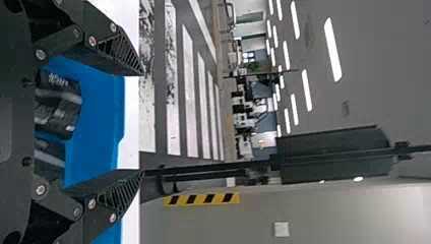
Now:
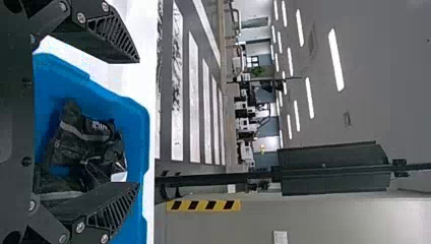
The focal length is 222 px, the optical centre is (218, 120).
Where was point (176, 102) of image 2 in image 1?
[171, 95]
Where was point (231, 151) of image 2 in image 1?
[229, 147]
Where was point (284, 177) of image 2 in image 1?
[283, 165]
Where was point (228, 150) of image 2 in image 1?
[226, 146]
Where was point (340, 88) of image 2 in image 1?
[337, 78]
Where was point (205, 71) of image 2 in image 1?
[201, 68]
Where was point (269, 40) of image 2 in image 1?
[265, 35]
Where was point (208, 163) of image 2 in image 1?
[207, 158]
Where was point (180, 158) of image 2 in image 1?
[177, 152]
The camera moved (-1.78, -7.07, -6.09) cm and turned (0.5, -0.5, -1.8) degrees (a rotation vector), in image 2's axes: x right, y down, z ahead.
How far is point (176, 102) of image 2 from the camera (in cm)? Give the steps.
Match in image 1: (171, 95)
Lens distortion: small
Without the rotation = (171, 95) rotated by (-0.5, 0.5, 1.8) degrees = (174, 96)
Shift in y = 96 - 102 = -6 px, too small to triangulate
Depth ≈ 295.5 cm
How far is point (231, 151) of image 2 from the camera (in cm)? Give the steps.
Match in image 1: (229, 147)
Lens distortion: small
Without the rotation = (229, 147) rotated by (-0.5, 0.5, 1.8) degrees = (230, 149)
Shift in y = 149 - 151 = -2 px, too small to triangulate
Depth ≈ 740.3 cm
